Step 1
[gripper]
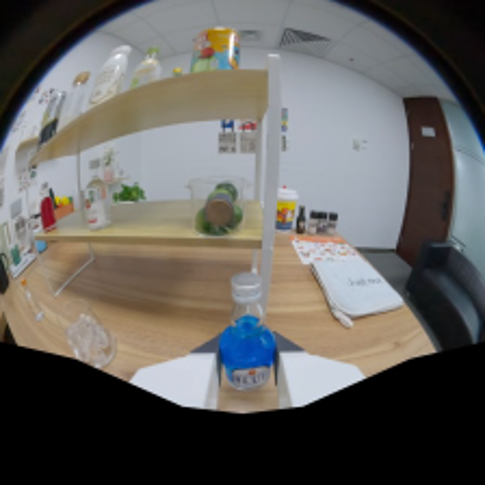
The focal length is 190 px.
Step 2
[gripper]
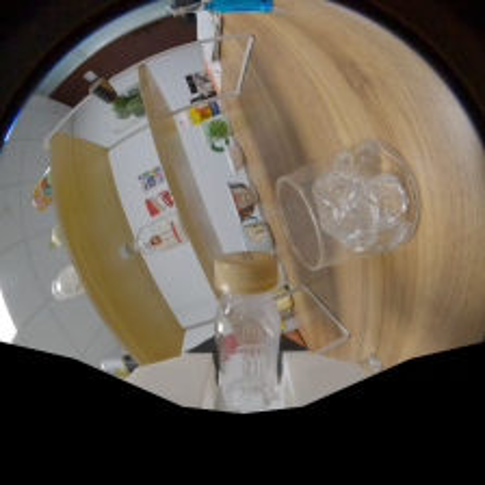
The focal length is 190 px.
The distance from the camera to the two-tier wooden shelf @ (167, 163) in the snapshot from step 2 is 15.9 cm.
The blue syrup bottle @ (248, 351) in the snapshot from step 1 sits 9.2 cm from the camera.
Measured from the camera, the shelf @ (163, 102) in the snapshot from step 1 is 17.1 cm away.
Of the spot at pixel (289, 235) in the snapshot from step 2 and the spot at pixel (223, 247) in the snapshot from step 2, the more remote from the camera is the spot at pixel (223, 247) in the snapshot from step 2.
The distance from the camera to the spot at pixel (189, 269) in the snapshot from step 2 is 212.2 cm.
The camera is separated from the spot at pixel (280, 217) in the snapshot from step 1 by 62.4 cm.
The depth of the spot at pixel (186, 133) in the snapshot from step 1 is 171.2 cm.
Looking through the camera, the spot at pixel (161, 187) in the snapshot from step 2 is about 186.7 cm away.
